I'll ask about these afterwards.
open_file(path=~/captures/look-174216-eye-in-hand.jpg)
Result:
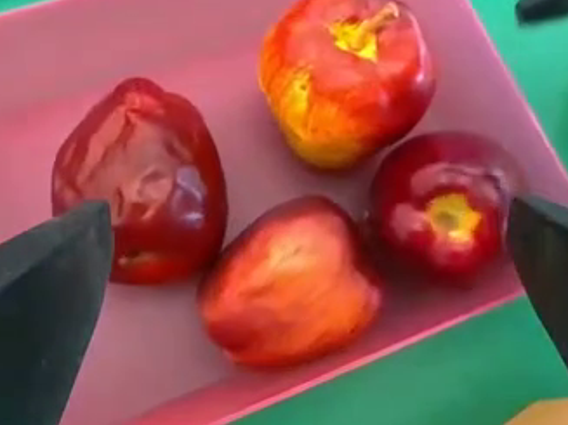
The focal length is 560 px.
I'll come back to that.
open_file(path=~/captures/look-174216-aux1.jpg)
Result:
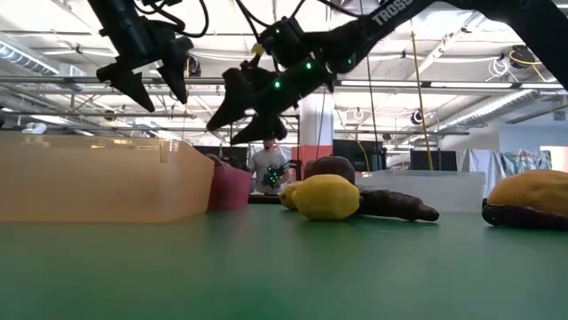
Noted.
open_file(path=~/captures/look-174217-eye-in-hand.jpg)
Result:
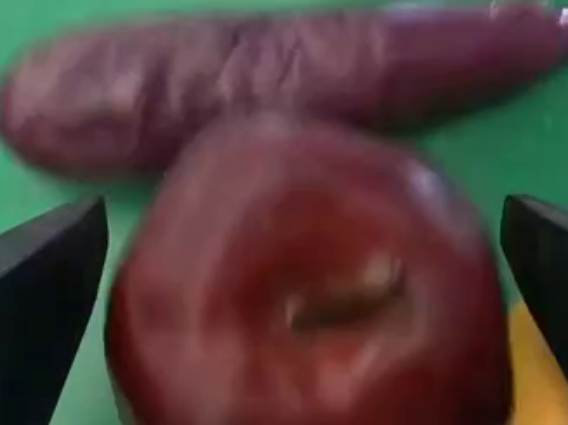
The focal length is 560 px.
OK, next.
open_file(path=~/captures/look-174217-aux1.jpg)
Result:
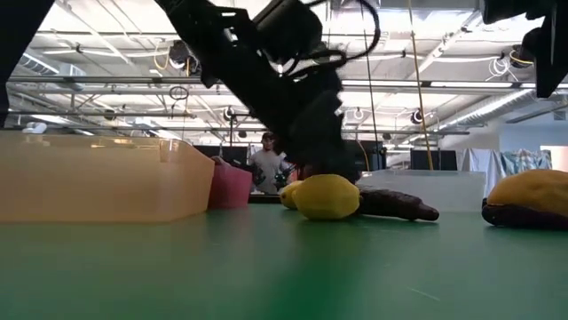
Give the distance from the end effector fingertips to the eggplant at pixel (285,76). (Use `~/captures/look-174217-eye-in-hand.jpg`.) 1.5 in
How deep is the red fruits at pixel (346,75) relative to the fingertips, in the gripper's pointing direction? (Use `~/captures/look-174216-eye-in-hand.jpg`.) 4.9 in
